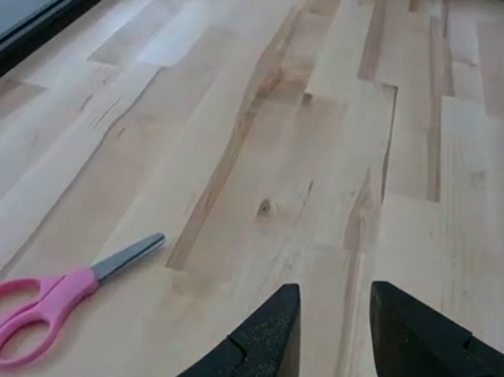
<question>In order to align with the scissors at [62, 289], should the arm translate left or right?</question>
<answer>left</answer>
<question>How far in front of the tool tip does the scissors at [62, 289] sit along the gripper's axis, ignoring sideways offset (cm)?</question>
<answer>12.6 centimeters</answer>
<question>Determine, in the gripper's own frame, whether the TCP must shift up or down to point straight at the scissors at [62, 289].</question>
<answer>down</answer>
